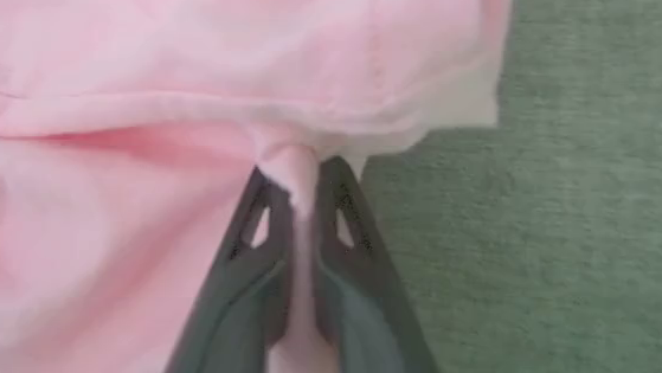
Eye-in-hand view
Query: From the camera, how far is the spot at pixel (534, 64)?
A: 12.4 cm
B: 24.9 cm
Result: A
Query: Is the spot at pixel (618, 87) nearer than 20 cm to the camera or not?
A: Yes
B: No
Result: A
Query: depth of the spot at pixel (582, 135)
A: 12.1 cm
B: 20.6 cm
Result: A
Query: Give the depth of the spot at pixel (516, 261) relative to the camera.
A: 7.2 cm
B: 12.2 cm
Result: B
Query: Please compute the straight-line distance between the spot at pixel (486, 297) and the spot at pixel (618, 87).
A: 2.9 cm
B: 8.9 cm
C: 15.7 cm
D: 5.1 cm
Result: D
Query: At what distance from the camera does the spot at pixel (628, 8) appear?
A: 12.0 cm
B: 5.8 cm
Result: A
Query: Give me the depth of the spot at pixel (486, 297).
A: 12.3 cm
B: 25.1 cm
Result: A
